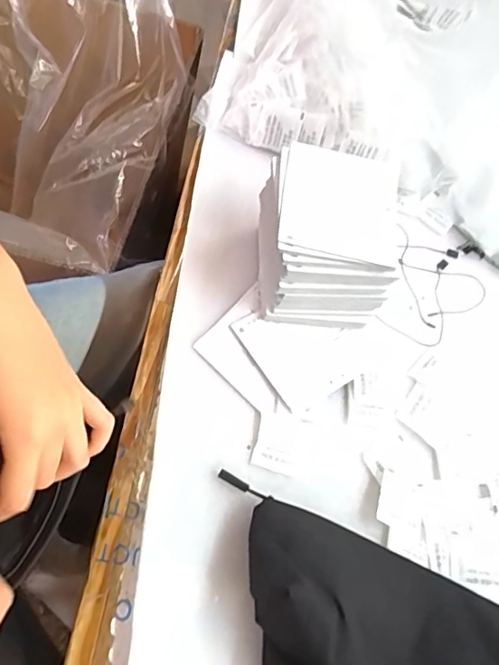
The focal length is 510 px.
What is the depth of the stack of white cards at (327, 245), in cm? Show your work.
Edges: (327, 149), (327, 326)
Real span ≈ 14.7 cm
Span in pixels = 326 − 149 = 177 px
Distance = focal length × real span / span in pixels = 510 × 14.7 / 177 = 42.4 cm
